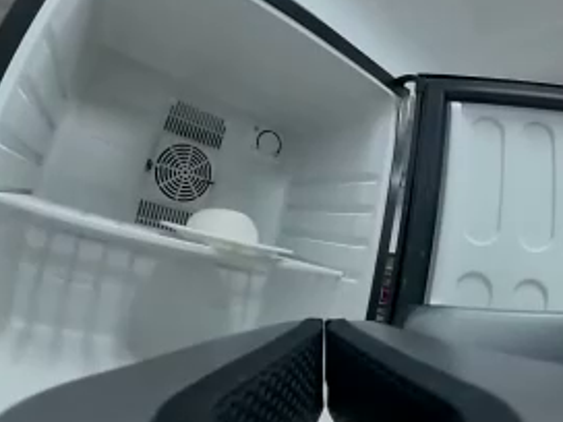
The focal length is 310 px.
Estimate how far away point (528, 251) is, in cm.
28.5
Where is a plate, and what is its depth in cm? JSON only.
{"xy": [222, 243], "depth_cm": 29.2}
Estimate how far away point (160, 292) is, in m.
0.385
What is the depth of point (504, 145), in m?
0.323
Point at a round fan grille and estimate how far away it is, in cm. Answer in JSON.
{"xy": [181, 170], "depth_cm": 41.4}
